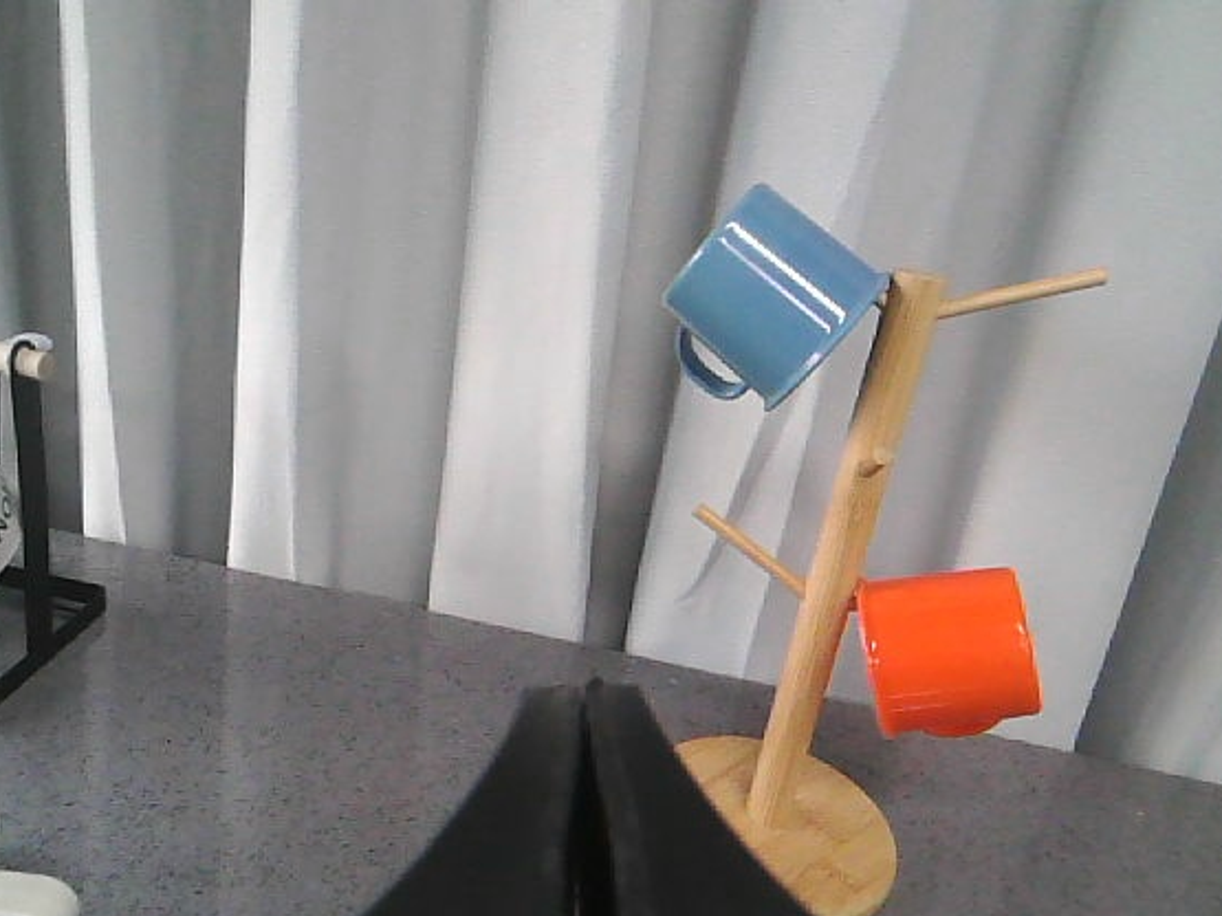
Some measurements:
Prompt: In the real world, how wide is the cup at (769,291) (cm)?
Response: I'd estimate 6.5 cm.

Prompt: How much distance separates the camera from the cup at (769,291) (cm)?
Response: That's 43.0 cm.

